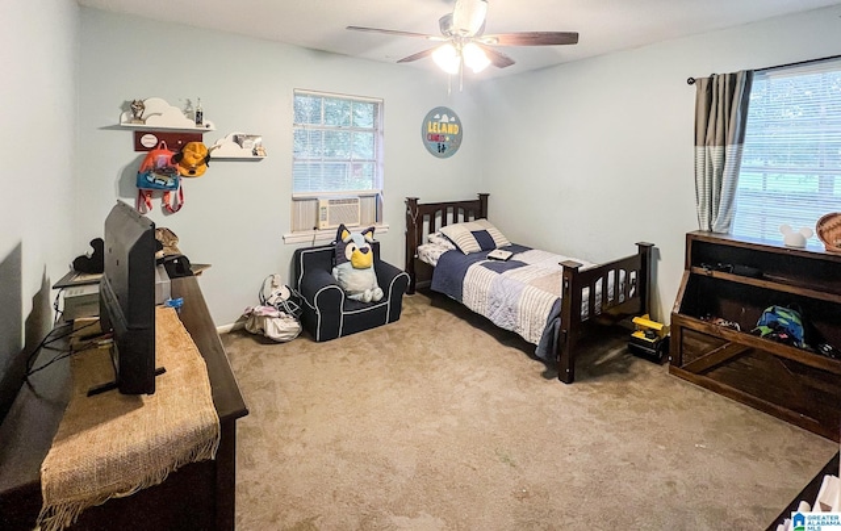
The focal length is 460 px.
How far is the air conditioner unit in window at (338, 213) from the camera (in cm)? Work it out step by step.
Opposite edges: (317, 213), (360, 213)
Real size ≈ 40.2 cm
Size in pixels = 360 − 317 = 43 px
Depth = focal length × real size ÷ size in pixels = 460 × 40.2 ÷ 43 = 430.0 cm
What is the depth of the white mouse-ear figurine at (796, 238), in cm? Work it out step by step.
Opposite edges: (779, 229), (814, 233)
Real size ≈ 21.2 cm
Size in pixels = √((814 − 779)² + (233 − 229)²) = 35 px
Depth = focal length × real size ÷ size in pixels = 460 × 21.2 ÷ 35 = 278.6 cm
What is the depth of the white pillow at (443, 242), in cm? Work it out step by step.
Opposite edges: (427, 237), (455, 246)
Real size ≈ 30.0 cm
Size in pixels = √((455 − 427)² + (246 − 237)²) = 29 px
Depth = focal length × real size ÷ size in pixels = 460 × 30.0 ÷ 29 = 475.9 cm
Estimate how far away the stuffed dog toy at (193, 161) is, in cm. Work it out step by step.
Opposite edges: (173, 159), (210, 159)
Real size ≈ 27.3 cm
Size in pixels = 210 − 173 = 37 px
Depth = focal length × real size ÷ size in pixels = 460 × 27.3 ÷ 37 = 339.4 cm
